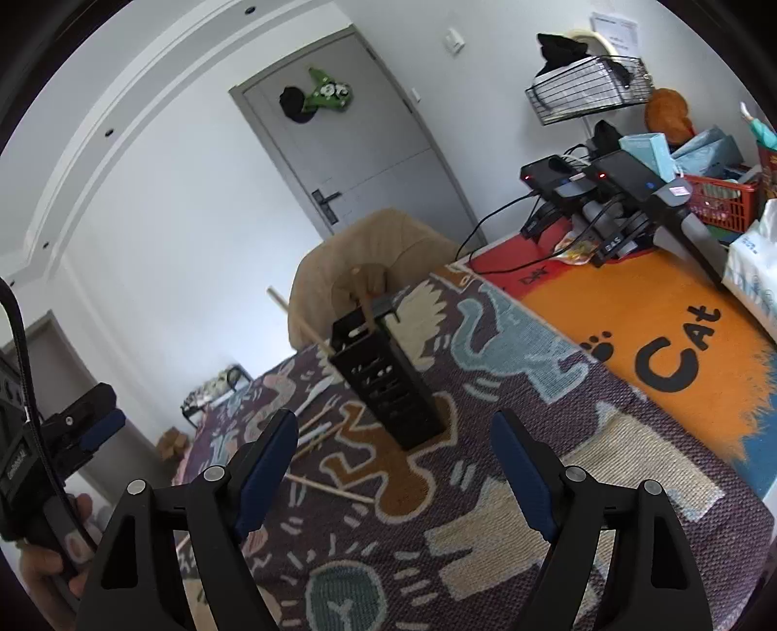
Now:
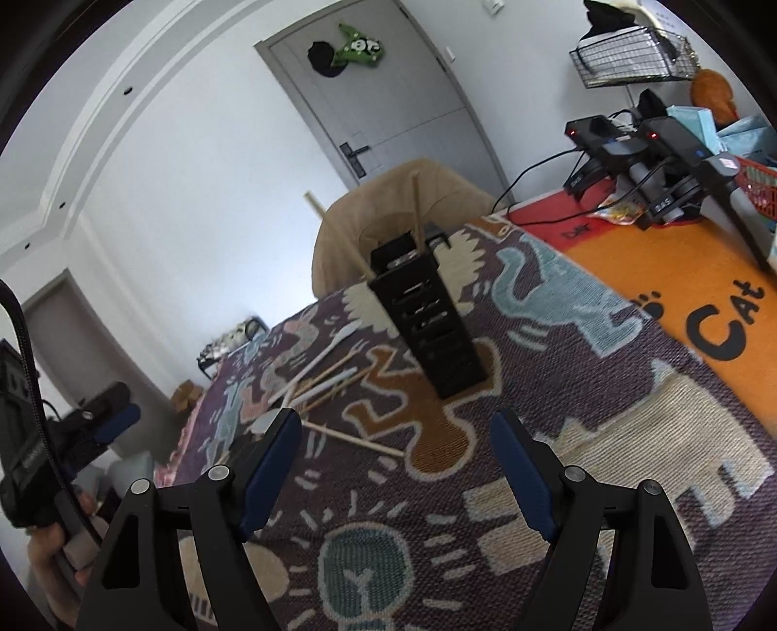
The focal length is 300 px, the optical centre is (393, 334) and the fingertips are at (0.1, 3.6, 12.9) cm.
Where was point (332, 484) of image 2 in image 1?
[313, 529]
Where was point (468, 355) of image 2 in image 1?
[424, 412]
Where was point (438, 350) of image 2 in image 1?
[400, 408]
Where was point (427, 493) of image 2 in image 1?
[394, 534]
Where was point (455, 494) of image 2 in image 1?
[418, 534]
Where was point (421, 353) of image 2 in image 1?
[383, 414]
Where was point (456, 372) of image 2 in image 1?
[416, 426]
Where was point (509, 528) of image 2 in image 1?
[464, 560]
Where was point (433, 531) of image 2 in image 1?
[400, 565]
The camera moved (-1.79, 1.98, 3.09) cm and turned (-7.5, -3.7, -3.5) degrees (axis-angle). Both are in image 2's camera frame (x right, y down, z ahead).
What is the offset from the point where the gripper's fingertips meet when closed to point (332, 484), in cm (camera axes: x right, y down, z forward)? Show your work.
In image 1: (313, 529)
Lens distortion: too large to triangulate
Depth by eye ≈ 23.1 cm
Right of the camera ≈ -5.2 cm
Down from the camera ≈ 12.9 cm
Offset = (right, down, depth) - fingertips = (-5.2, 12.9, 23.1) - (0.1, 3.6, 12.9) = (-5.3, 9.3, 10.2) cm
Would the fingertips close on that exact spot? no
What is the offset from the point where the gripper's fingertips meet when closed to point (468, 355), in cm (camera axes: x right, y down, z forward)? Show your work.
In image 1: (424, 412)
Lens distortion: small
With the camera's turn undone = (424, 412) rotated by (7.5, 3.7, 3.5) degrees = (439, 374)
Parallax in x = 439 - 468 = -29 px
Pixels from centre = 439 - 393 = 46 px
Depth = (focal length × move right - pixels from centre × move ahead) / parallax = (300 × (-1.79) - 46 × 3.09) / (-29) = (-537 - 142.14) / (-29) = -679.14 / (-29) = 23.4 cm
Right of the camera ≈ 6.0 cm
Down from the camera ≈ 1.6 cm
Offset = (right, down, depth) - fingertips = (6.0, 1.6, 23.4) - (0.1, 3.6, 12.9) = (5.9, -2.0, 10.5) cm
Would the fingertips close on that exact spot? no
